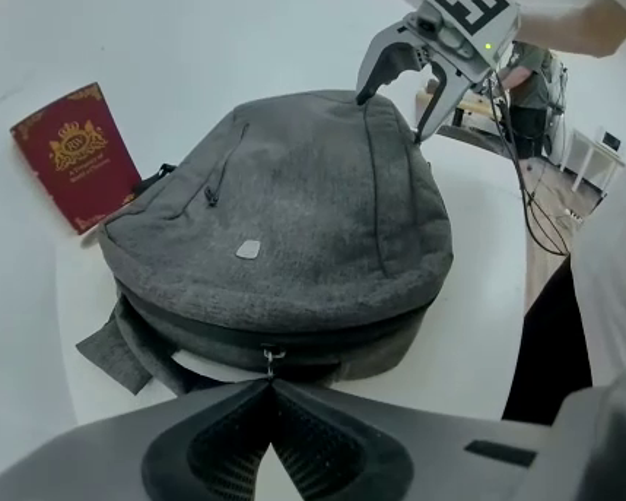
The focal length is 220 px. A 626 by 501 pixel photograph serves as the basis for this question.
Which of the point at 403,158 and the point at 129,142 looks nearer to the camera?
the point at 403,158

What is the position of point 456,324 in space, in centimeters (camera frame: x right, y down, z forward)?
(11.5, 5.6, 16.0)

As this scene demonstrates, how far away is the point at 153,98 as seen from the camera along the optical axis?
318 millimetres

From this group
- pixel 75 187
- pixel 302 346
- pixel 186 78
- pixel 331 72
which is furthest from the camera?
pixel 331 72

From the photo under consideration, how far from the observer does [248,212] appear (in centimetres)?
20.6

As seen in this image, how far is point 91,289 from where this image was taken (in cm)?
17.9

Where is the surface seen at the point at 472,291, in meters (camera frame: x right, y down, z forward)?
(0.145, 0.033, 0.184)

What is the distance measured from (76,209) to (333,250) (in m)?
0.427

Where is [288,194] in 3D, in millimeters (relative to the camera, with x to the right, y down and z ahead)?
(-23, -55, 216)

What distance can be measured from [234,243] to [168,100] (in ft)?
1.332

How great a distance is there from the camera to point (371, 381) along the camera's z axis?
0.130 metres

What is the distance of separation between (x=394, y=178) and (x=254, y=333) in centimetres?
19.7

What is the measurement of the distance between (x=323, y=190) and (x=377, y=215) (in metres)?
0.057

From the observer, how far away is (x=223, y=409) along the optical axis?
0.062 metres

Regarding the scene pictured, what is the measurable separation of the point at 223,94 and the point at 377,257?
20.57 inches

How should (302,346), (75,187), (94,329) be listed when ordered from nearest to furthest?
(302,346), (94,329), (75,187)

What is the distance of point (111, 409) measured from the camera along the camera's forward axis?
97 mm

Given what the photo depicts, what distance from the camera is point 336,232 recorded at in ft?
0.602

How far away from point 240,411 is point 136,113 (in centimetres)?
50.2

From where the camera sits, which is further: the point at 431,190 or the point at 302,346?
the point at 431,190

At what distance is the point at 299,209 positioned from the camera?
202mm

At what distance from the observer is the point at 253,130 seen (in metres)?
0.306
